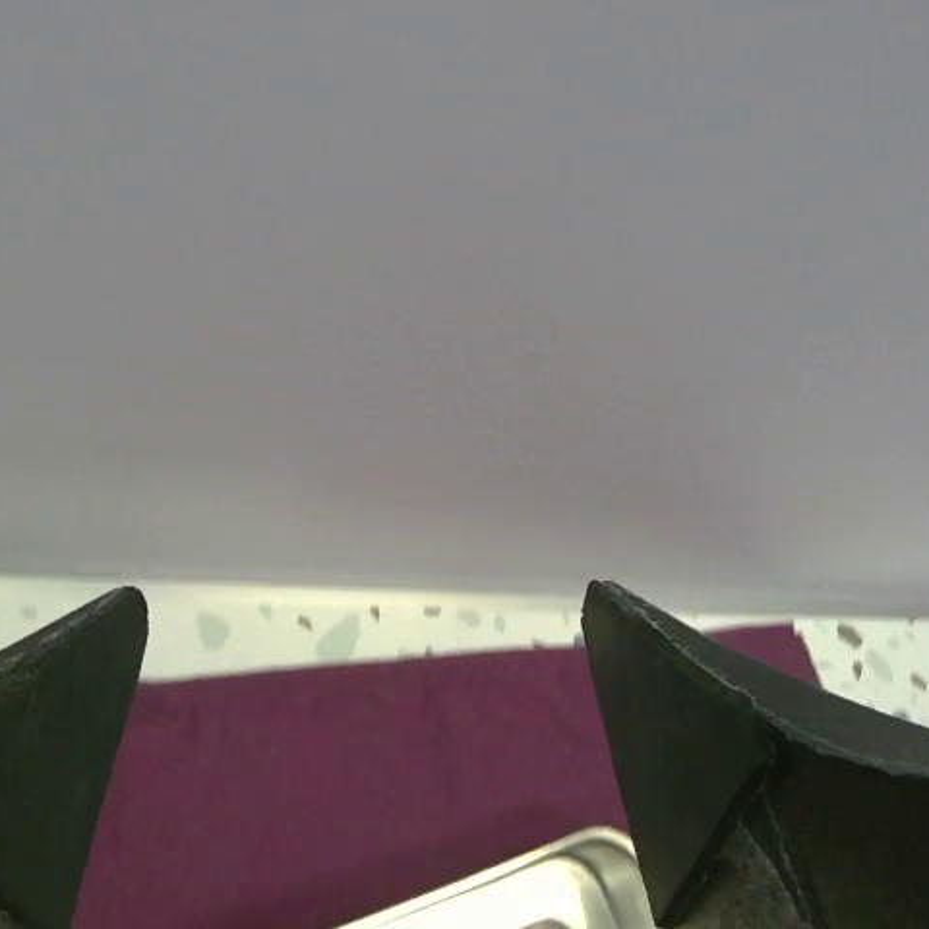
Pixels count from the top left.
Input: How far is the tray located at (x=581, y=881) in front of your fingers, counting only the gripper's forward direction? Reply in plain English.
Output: Still 2.1 centimeters.
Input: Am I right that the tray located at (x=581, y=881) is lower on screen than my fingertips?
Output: Yes.
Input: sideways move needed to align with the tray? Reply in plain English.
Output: About 10.0 centimeters right.
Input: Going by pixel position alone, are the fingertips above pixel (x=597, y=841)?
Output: Yes.
